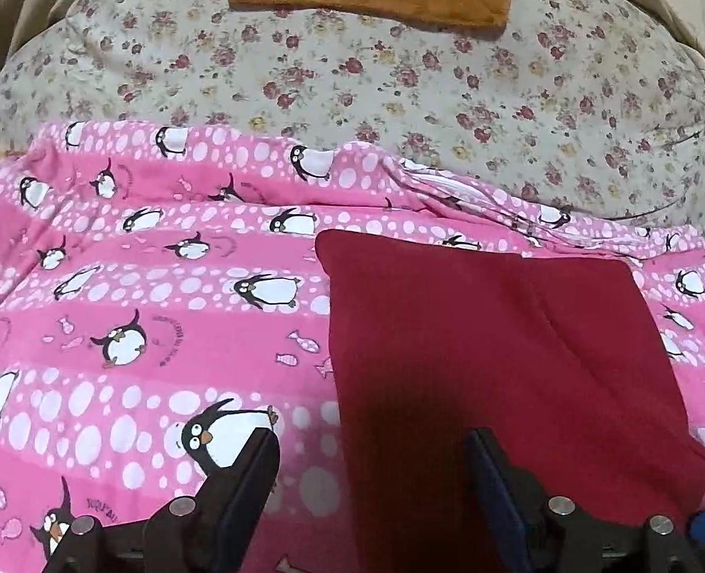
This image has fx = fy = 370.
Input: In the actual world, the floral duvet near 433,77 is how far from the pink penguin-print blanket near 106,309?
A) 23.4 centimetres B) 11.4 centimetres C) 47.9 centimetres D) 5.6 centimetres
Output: C)
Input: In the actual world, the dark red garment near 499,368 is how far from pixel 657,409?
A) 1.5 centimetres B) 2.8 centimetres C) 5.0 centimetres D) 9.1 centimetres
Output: D)
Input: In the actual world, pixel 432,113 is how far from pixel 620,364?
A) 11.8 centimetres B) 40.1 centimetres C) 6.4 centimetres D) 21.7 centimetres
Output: B)
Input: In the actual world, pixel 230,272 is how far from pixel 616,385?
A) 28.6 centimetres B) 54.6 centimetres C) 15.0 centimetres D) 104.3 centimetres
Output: A)
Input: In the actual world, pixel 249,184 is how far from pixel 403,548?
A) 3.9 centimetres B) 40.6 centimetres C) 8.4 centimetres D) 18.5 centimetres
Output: B)
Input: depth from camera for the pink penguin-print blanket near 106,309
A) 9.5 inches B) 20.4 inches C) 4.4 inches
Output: A)
